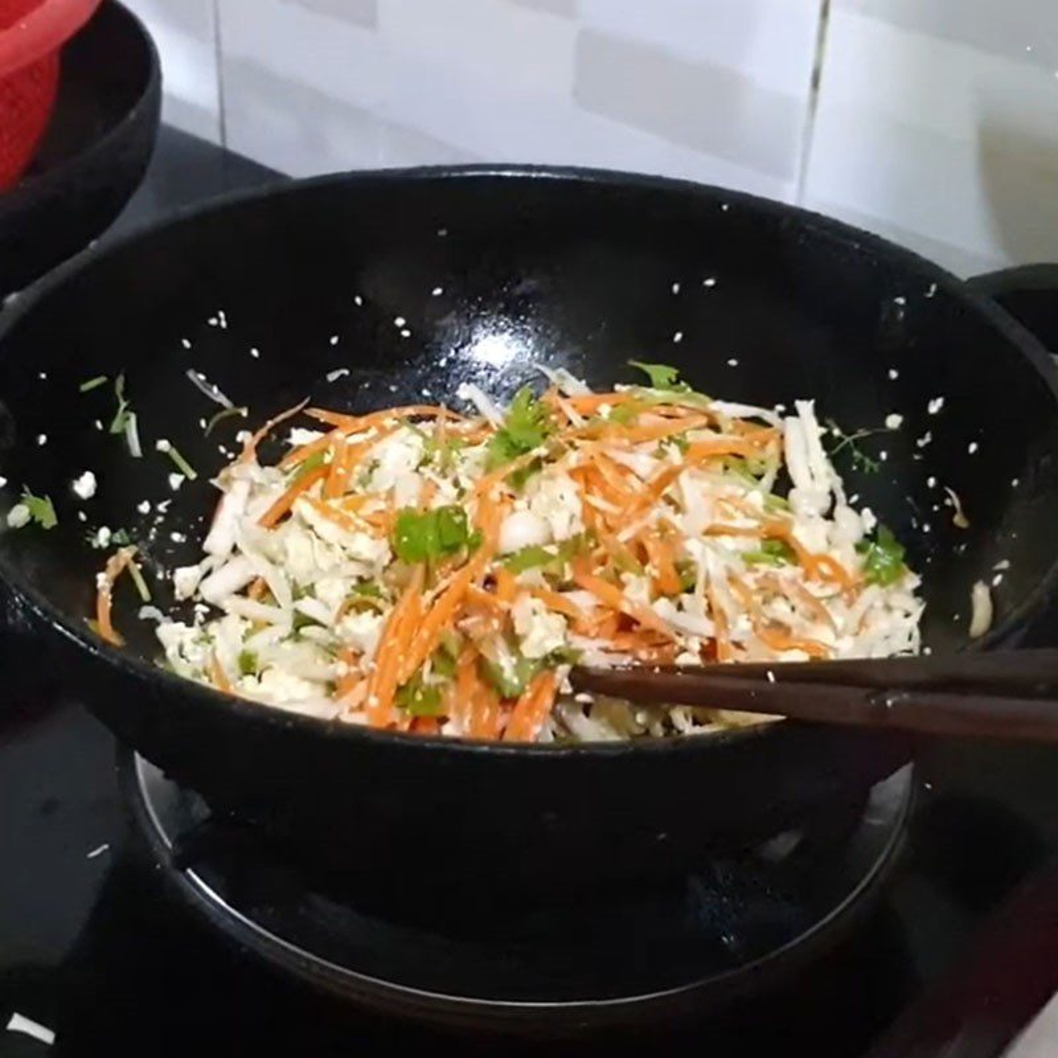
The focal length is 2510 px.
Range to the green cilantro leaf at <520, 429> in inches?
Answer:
Approximately 31.3 in
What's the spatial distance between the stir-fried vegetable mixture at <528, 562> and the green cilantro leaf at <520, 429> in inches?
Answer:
Approximately 2.8 in
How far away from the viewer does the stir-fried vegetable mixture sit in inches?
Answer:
Approximately 29.0 in
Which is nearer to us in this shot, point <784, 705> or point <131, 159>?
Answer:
Point <784, 705>
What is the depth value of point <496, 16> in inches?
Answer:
Approximately 35.7 in
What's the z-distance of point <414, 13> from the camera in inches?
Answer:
Approximately 36.7 in
